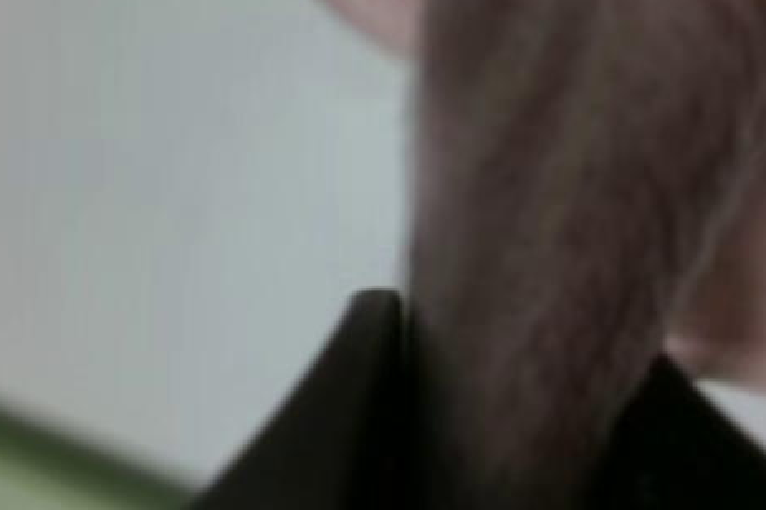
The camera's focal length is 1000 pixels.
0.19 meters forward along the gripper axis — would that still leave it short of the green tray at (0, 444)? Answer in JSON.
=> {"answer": false}
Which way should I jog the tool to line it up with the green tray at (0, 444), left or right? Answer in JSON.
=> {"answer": "left"}
